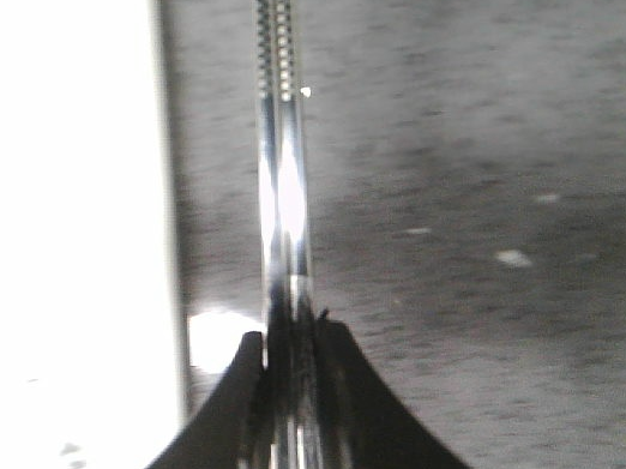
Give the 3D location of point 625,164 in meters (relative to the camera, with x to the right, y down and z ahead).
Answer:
(0.097, -0.022, 0.191)

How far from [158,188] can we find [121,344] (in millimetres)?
56

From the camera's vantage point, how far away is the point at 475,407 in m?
0.20

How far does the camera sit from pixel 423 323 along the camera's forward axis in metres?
0.20

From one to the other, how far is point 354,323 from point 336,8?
10.2 cm

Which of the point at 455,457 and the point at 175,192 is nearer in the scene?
the point at 455,457

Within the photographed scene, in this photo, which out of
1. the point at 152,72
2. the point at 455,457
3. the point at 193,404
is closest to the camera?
the point at 455,457

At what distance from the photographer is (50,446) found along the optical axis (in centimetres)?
20.2

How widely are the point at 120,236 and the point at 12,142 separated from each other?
48 mm

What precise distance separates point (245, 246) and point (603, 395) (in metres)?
0.12

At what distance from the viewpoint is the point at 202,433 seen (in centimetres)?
7.8

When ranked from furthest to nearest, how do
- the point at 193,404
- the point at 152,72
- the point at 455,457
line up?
the point at 193,404 → the point at 152,72 → the point at 455,457

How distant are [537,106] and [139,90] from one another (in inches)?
5.00

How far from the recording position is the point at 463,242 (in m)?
0.19

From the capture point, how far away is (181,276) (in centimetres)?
19.7

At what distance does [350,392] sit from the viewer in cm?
8.7

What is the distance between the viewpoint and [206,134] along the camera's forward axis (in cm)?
19.3

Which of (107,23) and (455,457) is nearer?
(455,457)

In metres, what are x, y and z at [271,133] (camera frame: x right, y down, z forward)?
(-0.008, -0.020, 0.113)

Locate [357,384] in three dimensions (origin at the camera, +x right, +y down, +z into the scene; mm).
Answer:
(7, 23, 91)

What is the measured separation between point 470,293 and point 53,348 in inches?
5.52

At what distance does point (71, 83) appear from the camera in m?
0.19
